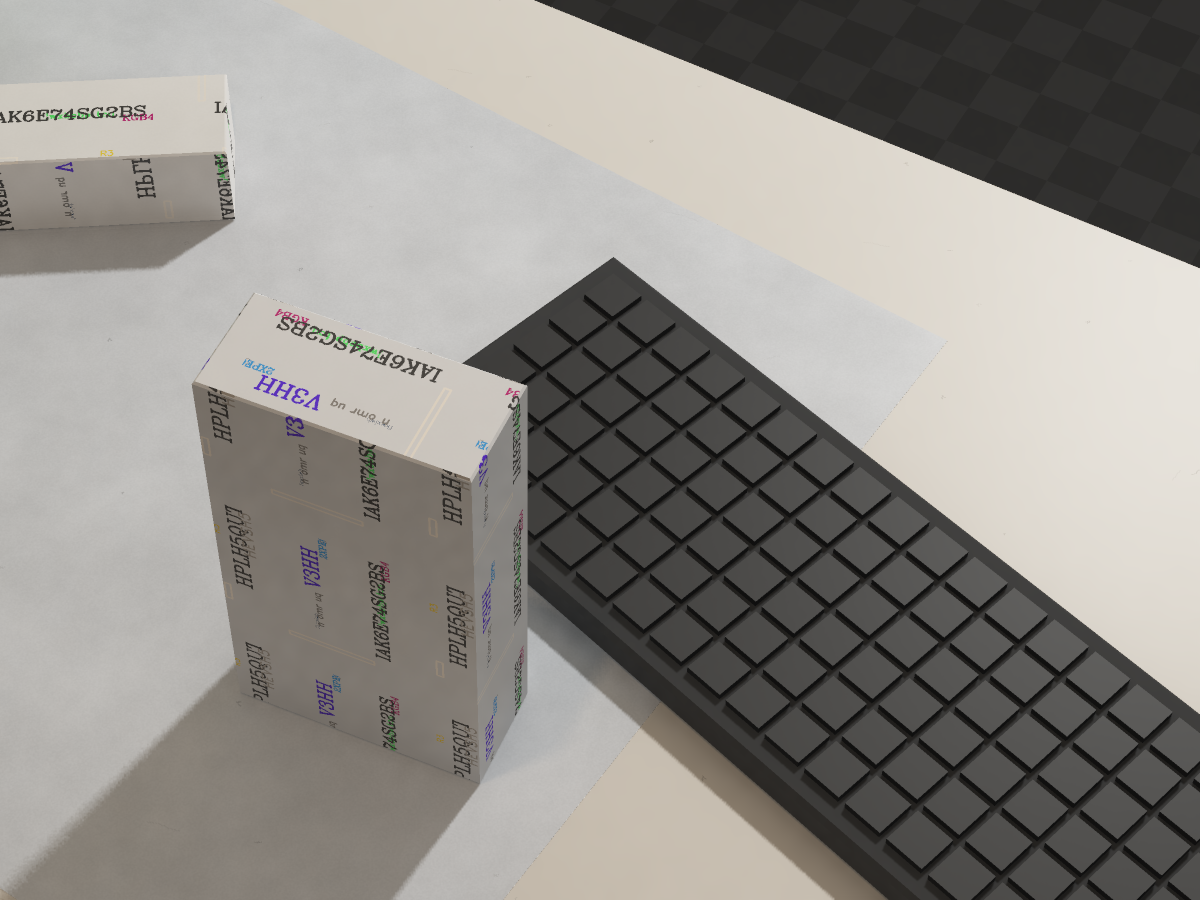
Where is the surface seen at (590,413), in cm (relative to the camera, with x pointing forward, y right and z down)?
(100.7, -0.4, -1.4)

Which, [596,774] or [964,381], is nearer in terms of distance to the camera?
[596,774]

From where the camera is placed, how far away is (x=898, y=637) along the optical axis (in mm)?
942

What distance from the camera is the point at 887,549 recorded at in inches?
38.03

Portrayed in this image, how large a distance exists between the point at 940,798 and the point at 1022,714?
0.159 ft

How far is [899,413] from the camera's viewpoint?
1028 millimetres

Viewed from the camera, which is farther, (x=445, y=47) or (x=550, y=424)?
(x=445, y=47)

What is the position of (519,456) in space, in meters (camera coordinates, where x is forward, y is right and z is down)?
(0.826, -0.025, 0.002)

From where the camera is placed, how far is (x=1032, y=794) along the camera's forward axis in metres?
0.903

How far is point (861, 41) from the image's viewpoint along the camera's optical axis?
7.590 feet

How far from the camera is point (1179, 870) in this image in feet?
2.918

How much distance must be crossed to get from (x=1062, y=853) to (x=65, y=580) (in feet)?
1.223

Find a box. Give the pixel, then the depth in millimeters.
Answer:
(370, 532), 827 millimeters

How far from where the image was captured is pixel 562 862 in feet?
2.961

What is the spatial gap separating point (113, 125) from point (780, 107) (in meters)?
0.283

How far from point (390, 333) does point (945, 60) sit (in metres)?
1.343

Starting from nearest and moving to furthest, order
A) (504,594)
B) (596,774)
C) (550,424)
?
(504,594), (596,774), (550,424)

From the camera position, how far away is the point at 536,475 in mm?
984
